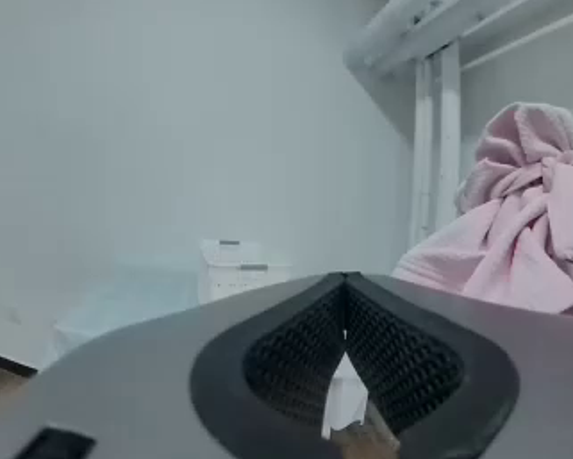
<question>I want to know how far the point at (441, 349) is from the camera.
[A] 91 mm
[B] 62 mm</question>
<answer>[B]</answer>
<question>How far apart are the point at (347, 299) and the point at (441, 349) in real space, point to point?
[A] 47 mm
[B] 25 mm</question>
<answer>[A]</answer>
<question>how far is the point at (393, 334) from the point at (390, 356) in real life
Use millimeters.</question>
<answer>8 mm.</answer>
